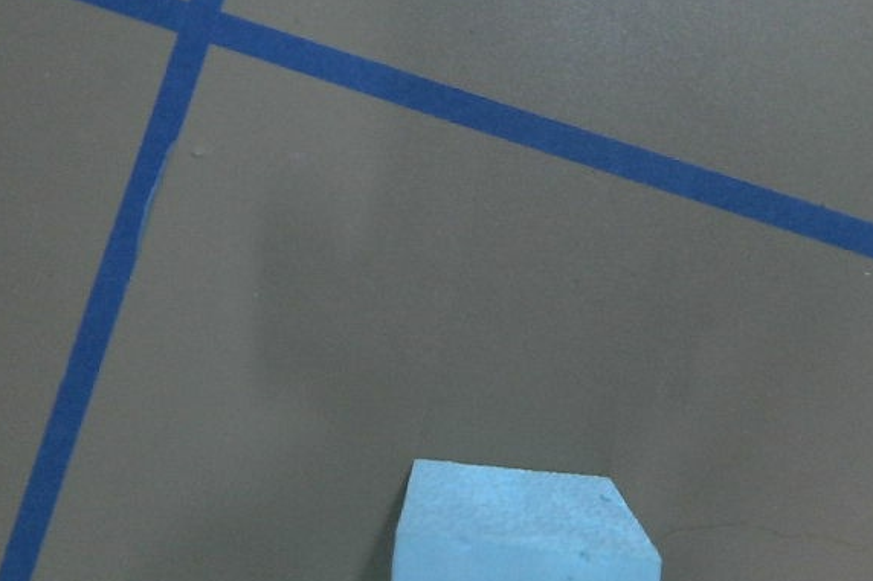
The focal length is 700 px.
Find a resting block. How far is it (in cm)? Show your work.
Position in the image: (493, 540)
Opposite edges: (396, 537), (646, 537)
Apparent size = 646 - 396 = 250 px
Actual size ≈ 5.9 cm
Depth = focal length * actual size / apparent size = 700 * 5.9 / 250 = 16.5 cm
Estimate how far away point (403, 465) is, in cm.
21.3
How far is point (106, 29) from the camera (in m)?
0.212
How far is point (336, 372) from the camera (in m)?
0.213
